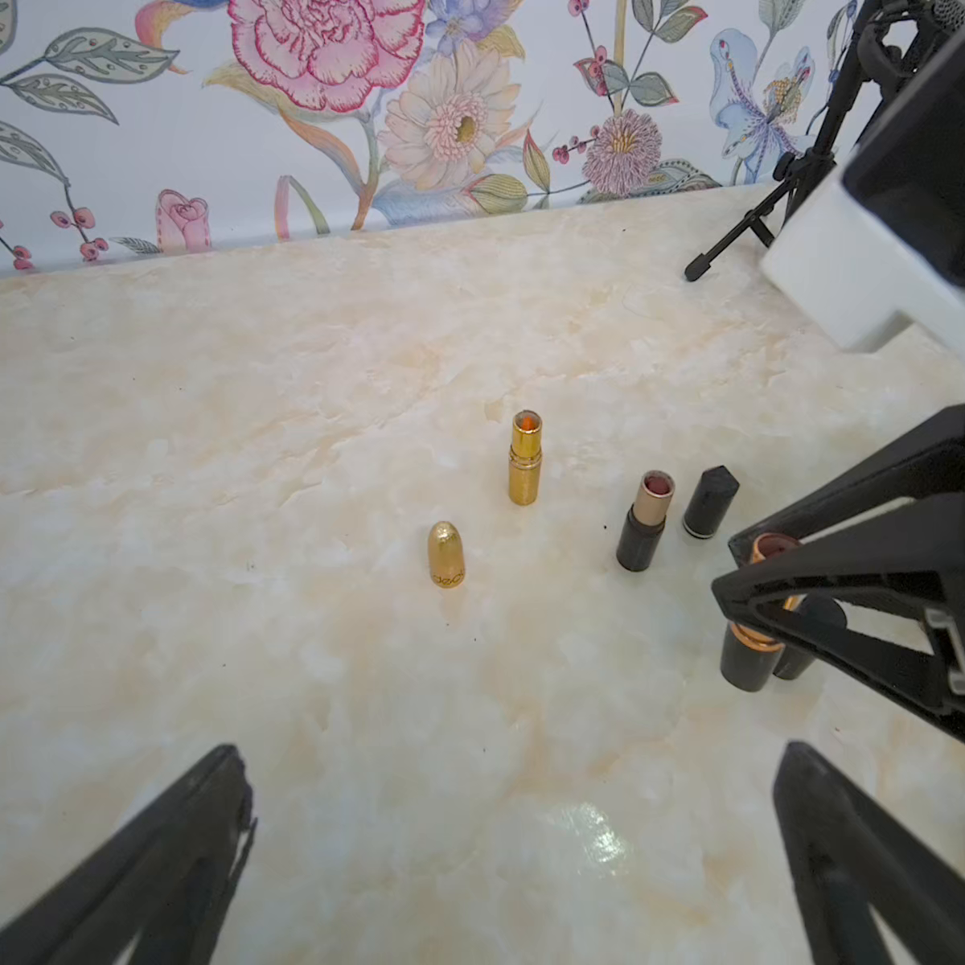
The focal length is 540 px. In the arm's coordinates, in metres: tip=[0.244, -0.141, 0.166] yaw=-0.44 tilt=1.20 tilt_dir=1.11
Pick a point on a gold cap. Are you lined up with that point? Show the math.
Gold cap: at (449, 568)
Where the gripper would land if it went straight down: (495, 894)
Error right in the image ≈ -0.027 m
Error up in the image ≈ 0.126 m
Image right, in the arm's axes = (cos(yaw), sin(yaw)) = (cos(-0.44), sin(-0.44)) = (0.905, -0.426)
Image up, in the arm's axes = (-sin(yaw), cos(yaw)) = (0.426, 0.905)
Move = error right × image right + error up × image up = -0.027 × (0.905, -0.426) + 0.126 × (0.426, 0.905) = (0.029, 0.126) m
New position = tip + move = (0.244, -0.141) + (0.029, 0.126) = (0.273, -0.015) m
Length of the move = √(0.029² + 0.126²) = 0.129 m
Lined up (within 0.02 m)? 0.129 ≥ 0.02, so no
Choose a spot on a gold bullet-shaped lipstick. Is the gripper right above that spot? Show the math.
Gold bullet-shaped lipstick: at (529, 424)
Where the gripper would land if it went straight down: (495, 894)
Error right in the image ≈ 0.013 m
Error up in the image ≈ 0.186 m
Image right, in the arm's axes = (cos(yaw), sin(yaw)) = (cos(-0.44), sin(-0.44)) = (0.905, -0.426)
Image up, in the arm's axes = (-sin(yaw), cos(yaw)) = (0.426, 0.905)
Move = error right × image right + error up × image up = 0.013 × (0.905, -0.426) + 0.186 × (0.426, 0.905) = (0.091, 0.163) m
New position = tip + move = (0.244, -0.141) + (0.091, 0.163) = (0.335, 0.022) m
Length of the move = √(0.091² + 0.163²) = 0.187 m
Lined up (within 0.02 m)? 0.187 ≥ 0.02, so no
